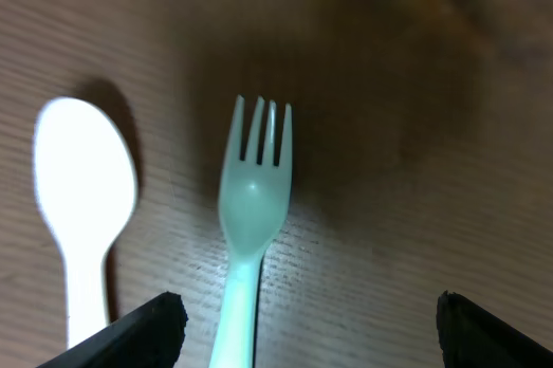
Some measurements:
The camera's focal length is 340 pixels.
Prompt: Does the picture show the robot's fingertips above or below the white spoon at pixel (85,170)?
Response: In the picture, the robot's fingertips are below the white spoon at pixel (85,170).

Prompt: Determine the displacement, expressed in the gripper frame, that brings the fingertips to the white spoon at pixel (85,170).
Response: The white spoon at pixel (85,170) is 78 mm left, 25 mm up and 41 mm forward.

